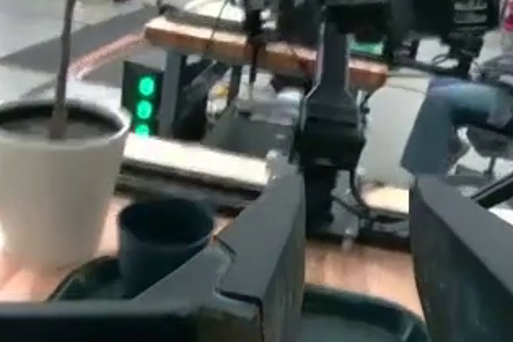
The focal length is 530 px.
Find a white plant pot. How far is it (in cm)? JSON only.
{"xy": [51, 176], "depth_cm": 47.1}
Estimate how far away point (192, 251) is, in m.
0.41
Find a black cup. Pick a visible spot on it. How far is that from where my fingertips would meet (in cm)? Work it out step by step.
Where the fingertips would meet: pixel (370, 202), depth ≈ 11.0 cm
Black cup: pixel (166, 225), depth ≈ 46.8 cm
Ahead = object depth - fingertip depth = 46.8 - 11.0 = 35.8 cm
Right of the fingertips ≈ -14.7 cm
Down from the fingertips ≈ 8.3 cm
Straight-line distance = √(ahead² + right² + down²) = √(35.8² + (-14.7)² + 8.3²) = 39.6 cm
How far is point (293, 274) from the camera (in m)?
0.08
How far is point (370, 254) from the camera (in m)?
0.64
